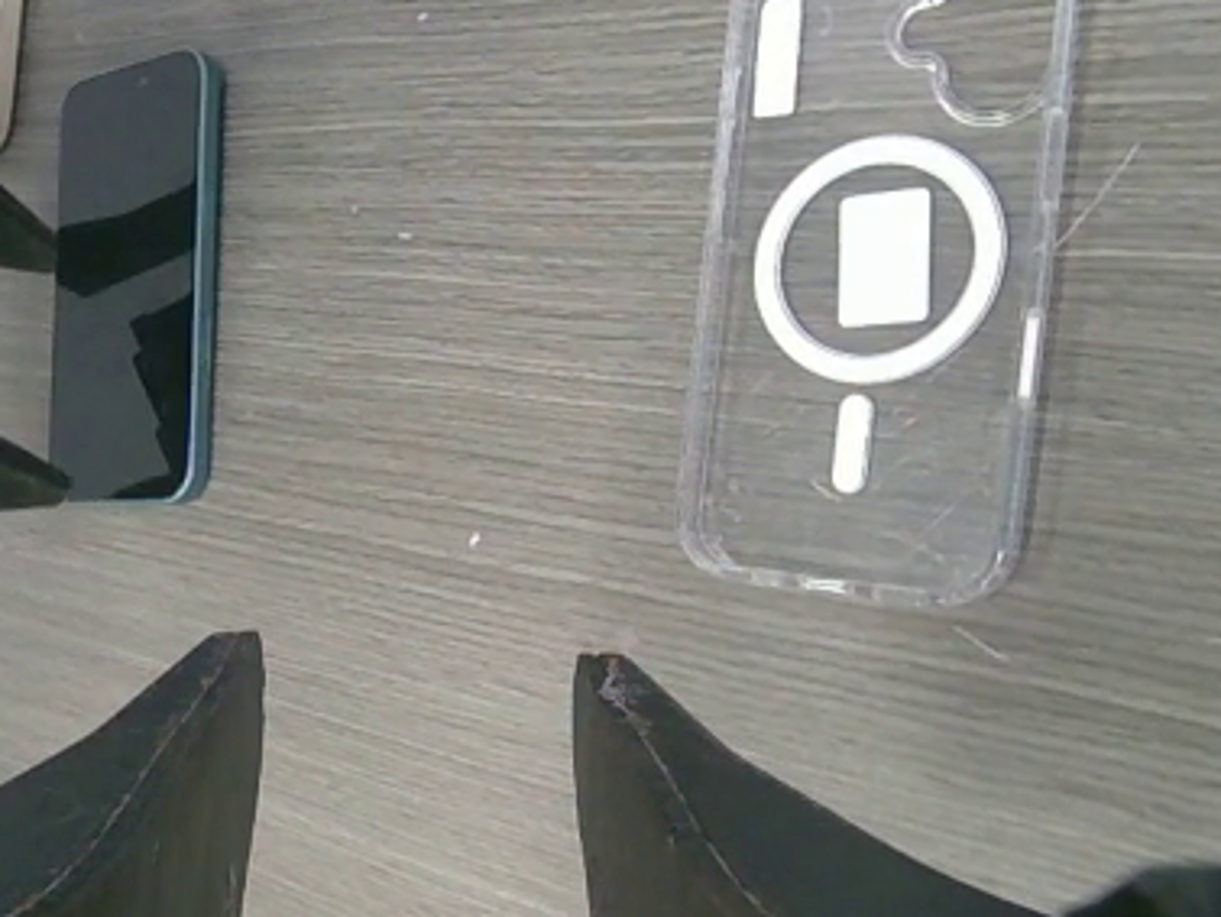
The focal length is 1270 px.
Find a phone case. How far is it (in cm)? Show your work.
Position in the image: (859, 439)
Edges: (710, 223), (1051, 257)
Apparent size = sqrt((1051 - 710)^2 + (257 - 223)^2) = 343 px
Actual size: about 7.8 cm
Distance = focal length * actual size / apparent size = 1270 * 7.8 / 343 = 28.9 cm
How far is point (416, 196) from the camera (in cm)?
36.1
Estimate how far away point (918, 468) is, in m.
0.28
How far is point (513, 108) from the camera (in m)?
0.34
